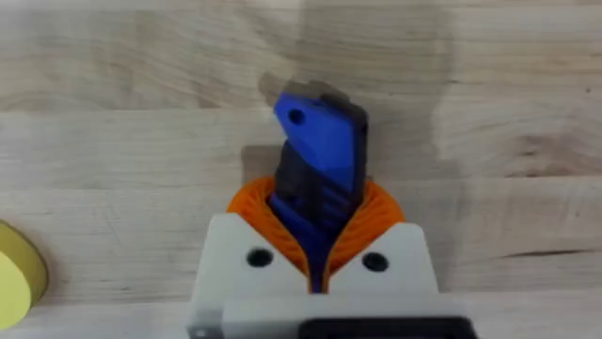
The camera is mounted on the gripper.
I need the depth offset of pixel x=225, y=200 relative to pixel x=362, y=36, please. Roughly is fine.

36 mm.

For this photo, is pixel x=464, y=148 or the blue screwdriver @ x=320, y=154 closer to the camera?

The blue screwdriver @ x=320, y=154.

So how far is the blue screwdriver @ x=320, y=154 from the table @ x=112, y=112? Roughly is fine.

112 mm.

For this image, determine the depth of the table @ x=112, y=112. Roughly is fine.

181 mm.

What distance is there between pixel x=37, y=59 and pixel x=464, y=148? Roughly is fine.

230 mm.

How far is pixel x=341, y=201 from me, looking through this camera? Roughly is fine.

170 mm.

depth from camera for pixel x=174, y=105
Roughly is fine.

181 mm.

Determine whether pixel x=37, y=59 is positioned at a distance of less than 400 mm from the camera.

Yes.

